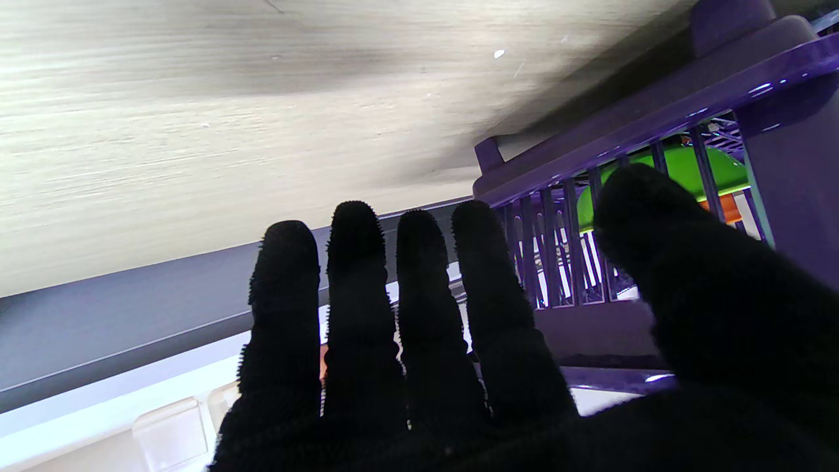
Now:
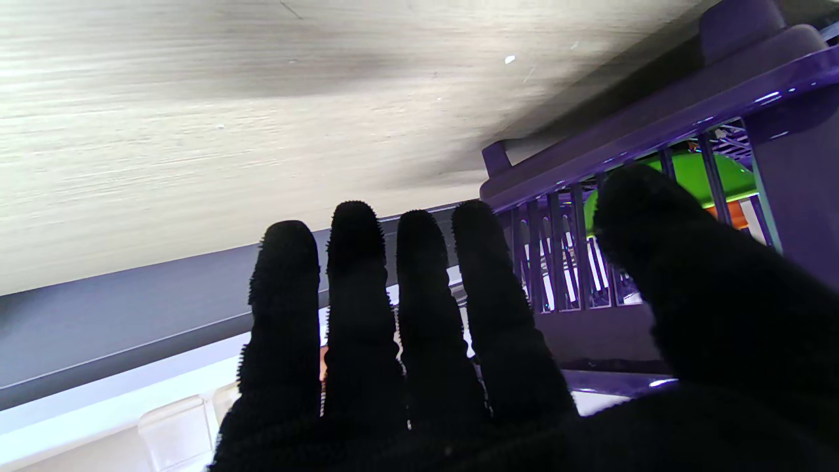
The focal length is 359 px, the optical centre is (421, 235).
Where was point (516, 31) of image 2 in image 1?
[504, 25]
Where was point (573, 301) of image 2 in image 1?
[567, 297]
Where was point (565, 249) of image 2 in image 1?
[559, 245]
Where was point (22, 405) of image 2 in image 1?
[14, 410]
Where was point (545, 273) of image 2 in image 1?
[540, 269]
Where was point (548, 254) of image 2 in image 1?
[542, 250]
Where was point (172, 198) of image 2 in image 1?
[160, 199]
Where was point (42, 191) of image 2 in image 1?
[25, 193]
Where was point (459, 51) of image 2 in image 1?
[447, 45]
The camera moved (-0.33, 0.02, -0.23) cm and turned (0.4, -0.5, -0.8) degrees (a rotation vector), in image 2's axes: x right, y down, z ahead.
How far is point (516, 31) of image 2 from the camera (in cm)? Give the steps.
Match in image 1: (504, 25)
Lens distortion: small
Without the rotation = (504, 25) rotated by (-0.4, 0.5, 0.8) degrees = (510, 29)
Shift in x = 510 − 516 = -6 px, too small to triangulate
Depth by eye ≈ 17.3 cm
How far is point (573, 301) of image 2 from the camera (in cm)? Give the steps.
Match in image 1: (567, 297)
Lens distortion: small
Without the rotation = (567, 297) rotated by (-0.4, 0.5, 0.8) degrees = (570, 302)
Shift in x = 570 − 573 = -3 px, too small to triangulate
Depth by eye ≈ 25.0 cm
